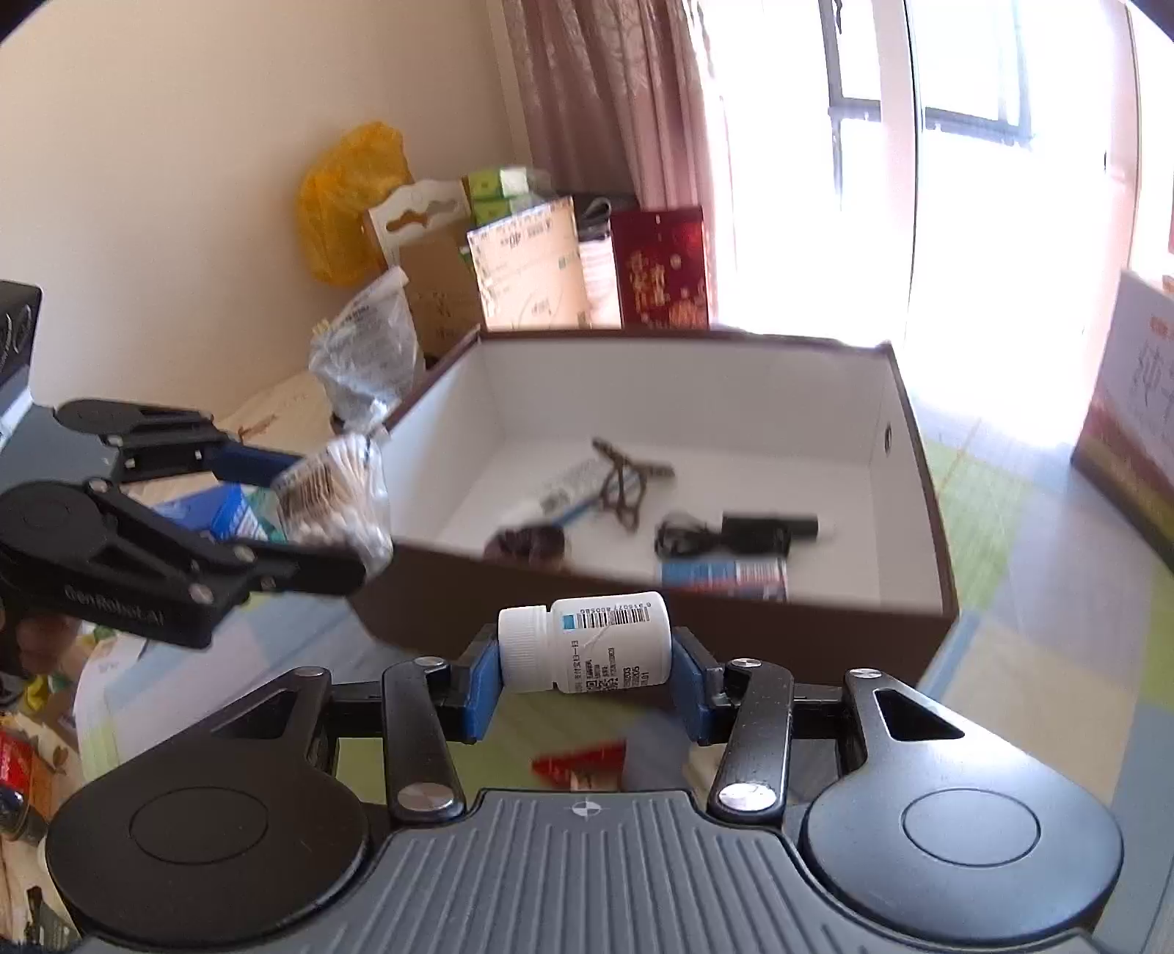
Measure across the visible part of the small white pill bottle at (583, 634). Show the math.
True span ≈ 2.2 cm
Edge pixels: (580, 598), (588, 692)
Span in the image = sqrt((588 - 580)^2 + (692 - 598)^2) = 94 px
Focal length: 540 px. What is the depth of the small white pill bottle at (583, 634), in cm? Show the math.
Distance from the camera = focal length * true span / span in the image = 540 * 2.2 / 94 = 12.6 cm
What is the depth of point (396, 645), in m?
0.333
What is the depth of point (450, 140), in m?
1.486
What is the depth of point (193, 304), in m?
1.174
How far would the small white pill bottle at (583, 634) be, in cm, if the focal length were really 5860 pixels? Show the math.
Distance from the camera = focal length * true span / span in the image = 5860 * 2.2 / 94 = 137.1 cm
